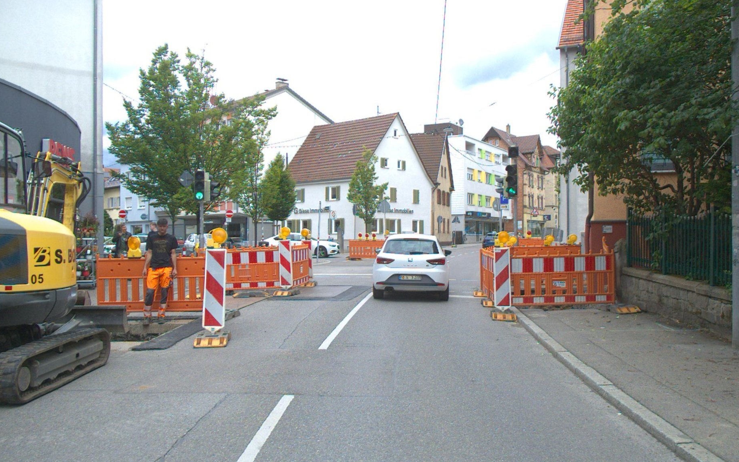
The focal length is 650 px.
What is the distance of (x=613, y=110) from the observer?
916 centimetres

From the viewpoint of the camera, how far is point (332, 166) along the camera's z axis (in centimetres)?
5451

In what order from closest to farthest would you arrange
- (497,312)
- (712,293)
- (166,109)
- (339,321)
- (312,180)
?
(712,293) → (339,321) → (497,312) → (166,109) → (312,180)

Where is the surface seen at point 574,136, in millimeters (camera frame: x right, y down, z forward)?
(4019, -1772, 12680)

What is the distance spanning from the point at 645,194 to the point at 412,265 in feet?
17.4

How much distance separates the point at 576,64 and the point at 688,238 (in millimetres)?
3461

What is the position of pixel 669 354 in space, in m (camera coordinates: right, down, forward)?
(3.69, 1.44, 7.94)

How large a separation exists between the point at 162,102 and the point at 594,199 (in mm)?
16356

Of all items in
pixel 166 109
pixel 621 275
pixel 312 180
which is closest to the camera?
pixel 621 275

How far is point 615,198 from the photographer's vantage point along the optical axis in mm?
13940

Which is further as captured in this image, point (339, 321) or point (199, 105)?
point (199, 105)

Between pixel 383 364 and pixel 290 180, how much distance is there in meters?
41.5

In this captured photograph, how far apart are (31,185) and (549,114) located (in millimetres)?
9634

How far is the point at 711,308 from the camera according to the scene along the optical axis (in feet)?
30.9

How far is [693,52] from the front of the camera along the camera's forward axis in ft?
30.1

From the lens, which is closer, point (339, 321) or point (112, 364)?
point (112, 364)

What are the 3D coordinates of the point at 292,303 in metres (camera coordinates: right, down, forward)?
(-1.62, 1.45, 13.73)

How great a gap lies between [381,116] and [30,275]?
5040 cm

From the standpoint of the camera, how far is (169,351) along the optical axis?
859 cm

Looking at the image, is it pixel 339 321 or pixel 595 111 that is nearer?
pixel 595 111

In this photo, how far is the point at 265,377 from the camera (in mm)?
6966

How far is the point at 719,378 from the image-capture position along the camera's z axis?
666cm

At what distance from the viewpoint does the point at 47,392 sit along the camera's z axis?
6.21m
